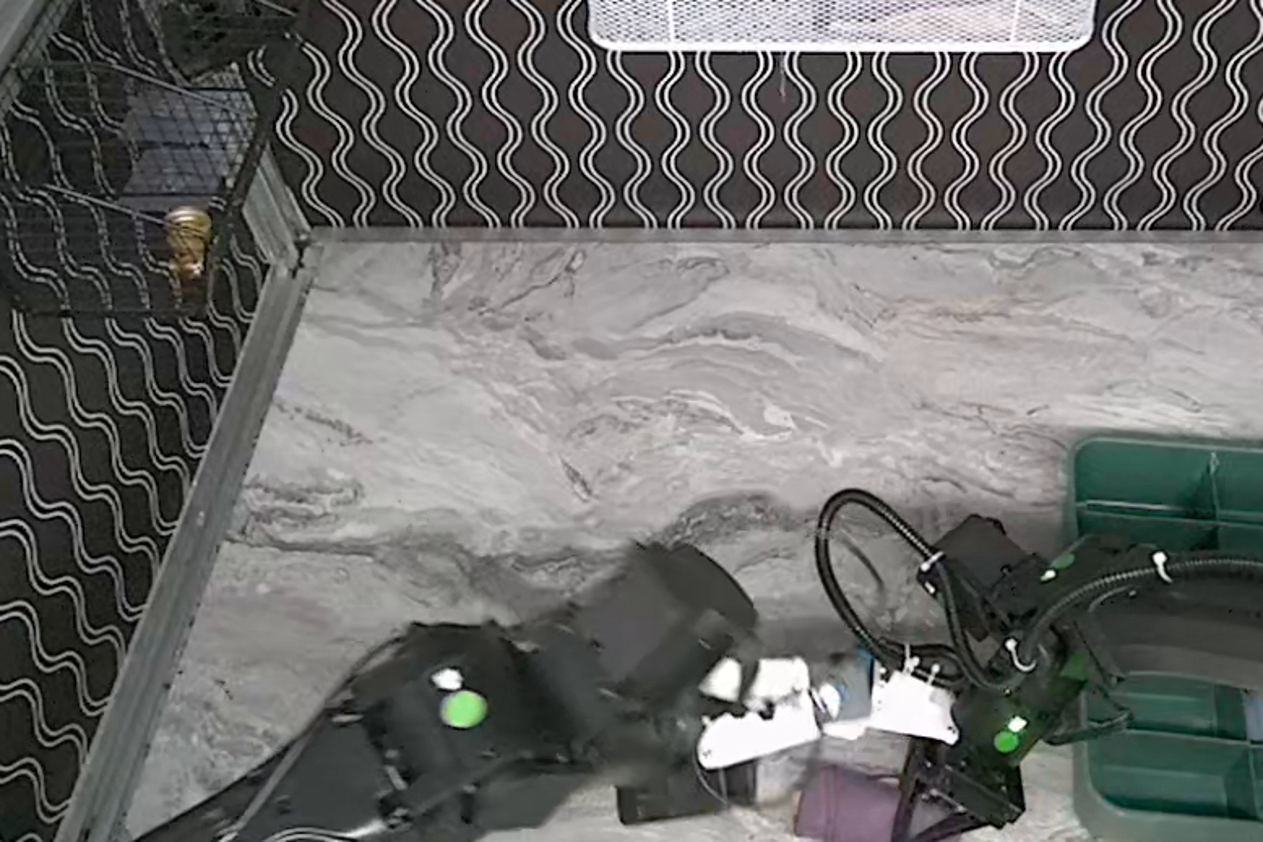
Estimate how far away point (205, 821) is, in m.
0.456
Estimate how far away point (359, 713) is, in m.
0.486
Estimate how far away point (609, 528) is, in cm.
101.8
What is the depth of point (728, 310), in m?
1.171
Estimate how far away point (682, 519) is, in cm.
102.3
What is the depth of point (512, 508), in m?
1.032
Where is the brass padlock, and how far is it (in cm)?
(185, 223), 83.5 cm
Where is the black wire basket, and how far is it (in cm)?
(109, 133), 95.0 cm
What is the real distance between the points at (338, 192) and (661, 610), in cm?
87.2
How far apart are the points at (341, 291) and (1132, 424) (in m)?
0.764
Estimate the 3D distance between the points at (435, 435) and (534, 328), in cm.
14.0
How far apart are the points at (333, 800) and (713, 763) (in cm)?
21.3
